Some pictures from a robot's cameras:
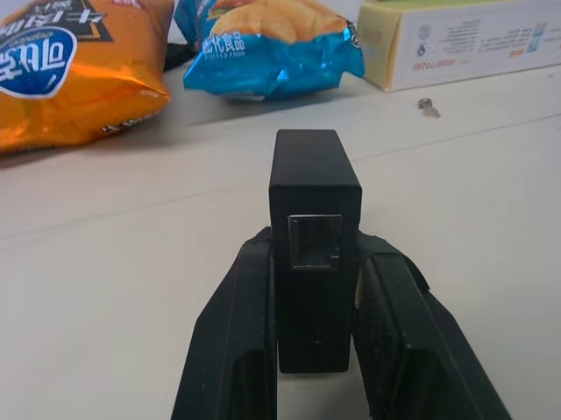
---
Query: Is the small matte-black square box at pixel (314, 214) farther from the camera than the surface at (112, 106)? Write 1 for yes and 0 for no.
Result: 0
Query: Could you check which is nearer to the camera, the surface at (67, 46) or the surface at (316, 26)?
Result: the surface at (67, 46)
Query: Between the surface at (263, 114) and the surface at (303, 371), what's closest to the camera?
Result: the surface at (303, 371)
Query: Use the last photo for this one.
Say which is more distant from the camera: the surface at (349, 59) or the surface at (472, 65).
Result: the surface at (472, 65)
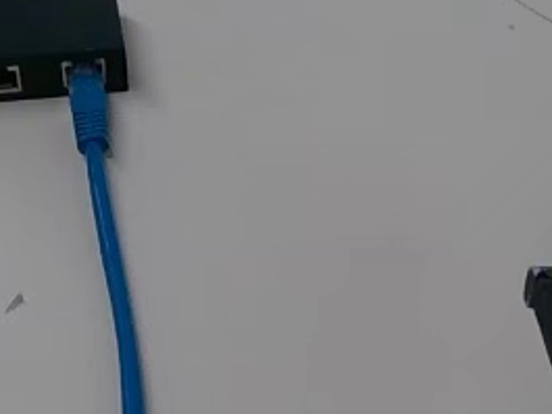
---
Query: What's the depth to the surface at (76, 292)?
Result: approx. 0.213 m
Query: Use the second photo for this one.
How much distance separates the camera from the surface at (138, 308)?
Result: approx. 0.211 m
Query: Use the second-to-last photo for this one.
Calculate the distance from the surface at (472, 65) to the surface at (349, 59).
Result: approx. 0.135 m
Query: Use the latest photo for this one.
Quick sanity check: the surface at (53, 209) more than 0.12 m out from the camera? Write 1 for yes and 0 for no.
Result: 1
